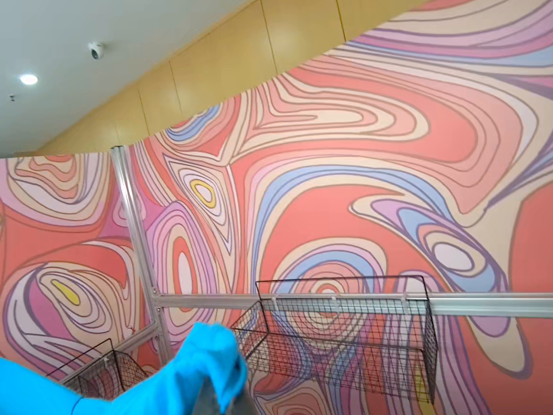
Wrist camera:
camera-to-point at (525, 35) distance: 575 mm
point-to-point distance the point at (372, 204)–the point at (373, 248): 88 mm
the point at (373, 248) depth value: 729 mm
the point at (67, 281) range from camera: 803 mm
